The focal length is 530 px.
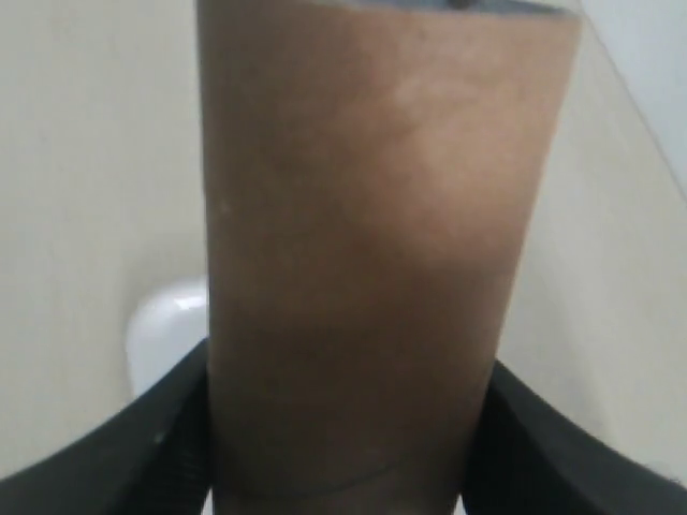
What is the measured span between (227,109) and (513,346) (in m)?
0.344

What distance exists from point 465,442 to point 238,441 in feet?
0.125

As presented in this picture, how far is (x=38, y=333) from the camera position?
28.1 cm

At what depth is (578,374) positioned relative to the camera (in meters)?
0.372

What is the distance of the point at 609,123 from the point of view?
19.01 inches

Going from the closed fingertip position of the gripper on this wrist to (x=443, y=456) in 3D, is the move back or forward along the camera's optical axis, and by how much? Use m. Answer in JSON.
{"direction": "back", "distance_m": 0.033}

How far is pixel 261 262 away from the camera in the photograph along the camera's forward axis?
0.066 m

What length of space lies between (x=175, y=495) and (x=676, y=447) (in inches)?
16.10

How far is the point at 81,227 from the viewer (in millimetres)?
309

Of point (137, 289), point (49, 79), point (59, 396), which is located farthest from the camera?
point (49, 79)

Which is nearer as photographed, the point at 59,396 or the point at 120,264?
the point at 59,396

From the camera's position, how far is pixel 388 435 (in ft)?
0.250

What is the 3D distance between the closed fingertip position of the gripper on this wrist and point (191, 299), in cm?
20.8

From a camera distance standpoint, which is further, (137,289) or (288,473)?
(137,289)

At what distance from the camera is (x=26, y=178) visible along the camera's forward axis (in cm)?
31.1

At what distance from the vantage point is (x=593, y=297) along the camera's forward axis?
0.401 metres

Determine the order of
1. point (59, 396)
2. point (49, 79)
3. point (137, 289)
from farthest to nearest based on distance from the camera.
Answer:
1. point (49, 79)
2. point (137, 289)
3. point (59, 396)

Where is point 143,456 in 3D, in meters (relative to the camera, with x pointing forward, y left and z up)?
(0.071, 0.026, -0.030)

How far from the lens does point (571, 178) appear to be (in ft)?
1.450

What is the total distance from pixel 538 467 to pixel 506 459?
12 millimetres

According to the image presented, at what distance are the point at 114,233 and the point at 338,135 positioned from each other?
0.952ft

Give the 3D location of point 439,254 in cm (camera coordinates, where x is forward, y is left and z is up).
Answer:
(6.4, -1.2, -0.2)

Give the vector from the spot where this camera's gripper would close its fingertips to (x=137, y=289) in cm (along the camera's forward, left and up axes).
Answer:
(18.4, 11.6, 0.1)

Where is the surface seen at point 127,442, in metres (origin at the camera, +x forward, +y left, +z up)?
(0.075, 0.030, -0.029)

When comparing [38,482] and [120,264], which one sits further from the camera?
[120,264]

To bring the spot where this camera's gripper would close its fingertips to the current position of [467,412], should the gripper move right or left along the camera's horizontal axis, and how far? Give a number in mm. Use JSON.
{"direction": "right", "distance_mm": 21}

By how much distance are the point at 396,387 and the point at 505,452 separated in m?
0.025
